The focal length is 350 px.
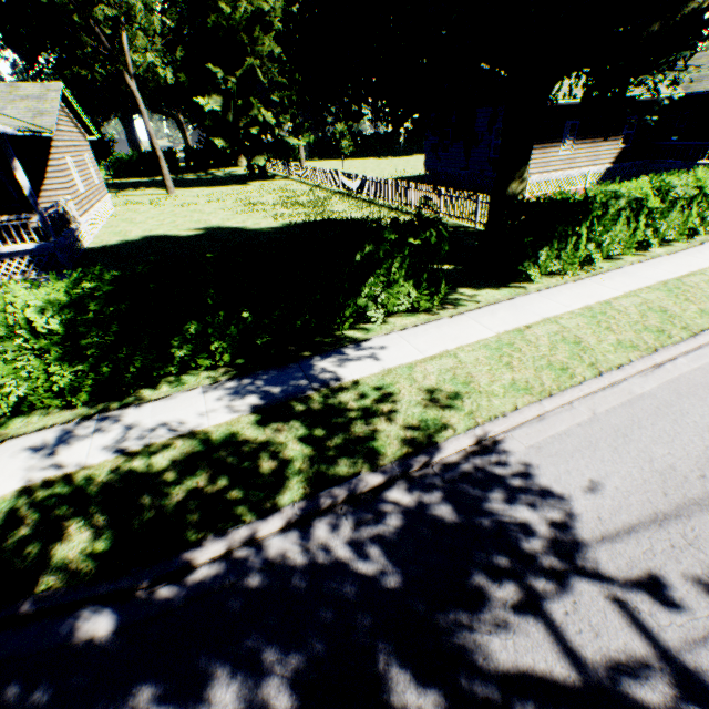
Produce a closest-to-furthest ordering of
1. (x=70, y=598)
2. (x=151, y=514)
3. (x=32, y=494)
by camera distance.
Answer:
(x=70, y=598), (x=151, y=514), (x=32, y=494)

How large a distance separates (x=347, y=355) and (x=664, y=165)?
1076 inches

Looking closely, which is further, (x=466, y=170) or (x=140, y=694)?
(x=466, y=170)

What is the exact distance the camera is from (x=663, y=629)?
10.2 feet

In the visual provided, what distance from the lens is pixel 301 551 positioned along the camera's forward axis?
3.92 metres

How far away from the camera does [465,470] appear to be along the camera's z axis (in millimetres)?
4691

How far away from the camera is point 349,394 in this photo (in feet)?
19.6

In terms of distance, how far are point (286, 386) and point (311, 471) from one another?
2.01 meters

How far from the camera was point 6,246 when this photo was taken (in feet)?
41.1

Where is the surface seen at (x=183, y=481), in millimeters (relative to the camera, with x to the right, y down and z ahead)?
(-2254, 1670, 4668)

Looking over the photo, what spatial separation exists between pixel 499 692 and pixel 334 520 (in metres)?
2.09

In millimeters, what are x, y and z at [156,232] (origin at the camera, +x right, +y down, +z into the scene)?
(-10232, -6334, 18344)

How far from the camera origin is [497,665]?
299 centimetres

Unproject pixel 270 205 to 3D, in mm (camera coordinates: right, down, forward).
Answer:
(-5463, -9733, 23156)

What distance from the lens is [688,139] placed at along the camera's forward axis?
2377 cm

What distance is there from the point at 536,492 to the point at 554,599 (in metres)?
1.22

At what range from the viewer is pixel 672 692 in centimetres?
278

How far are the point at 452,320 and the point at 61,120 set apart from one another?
909 inches

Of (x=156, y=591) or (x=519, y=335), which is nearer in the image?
(x=156, y=591)

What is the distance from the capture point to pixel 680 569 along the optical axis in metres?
3.52

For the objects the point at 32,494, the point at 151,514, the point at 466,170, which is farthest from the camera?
the point at 466,170

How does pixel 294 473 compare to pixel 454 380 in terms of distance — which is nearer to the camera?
pixel 294 473

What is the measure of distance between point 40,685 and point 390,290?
7.13 metres
